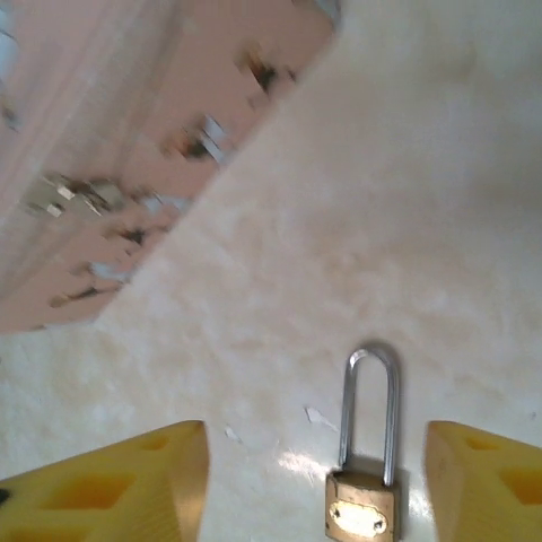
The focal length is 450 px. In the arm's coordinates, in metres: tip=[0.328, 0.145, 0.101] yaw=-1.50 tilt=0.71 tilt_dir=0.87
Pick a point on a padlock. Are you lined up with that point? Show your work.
Padlock: pixel (363, 501)
Where the gripper would land if lowered vertically: (437, 371)
Gap right in the image: about -0.027 m
Gap up in the image: about -0.052 m
Image right, in the arm's axes = (cos(yaw), sin(yaw)) = (cos(-1.50), sin(-1.50)) = (0.071, -0.997)
Image up, in the arm's axes = (-sin(yaw), cos(yaw)) = (0.997, 0.071)
Move = gap right * image right + gap up * image up = -0.027 * (0.071, -0.997) + (-0.052) * (0.997, 0.071) = (-0.054, 0.023) m
New position = tip + move = (0.328, 0.145) + (-0.054, 0.023) = (0.274, 0.168) m
Distance to move = sqrt((-0.054)^2 + 0.023^2) = 0.059 m
Lined up (within 0.02 m)? 0.059 >= 0.02, so no
